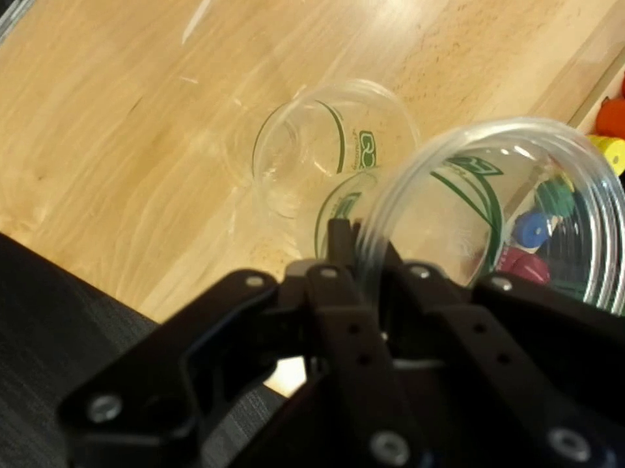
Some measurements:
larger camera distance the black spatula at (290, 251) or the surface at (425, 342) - Not in frame
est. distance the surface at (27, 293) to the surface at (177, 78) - 102 centimeters
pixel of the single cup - (334, 129)
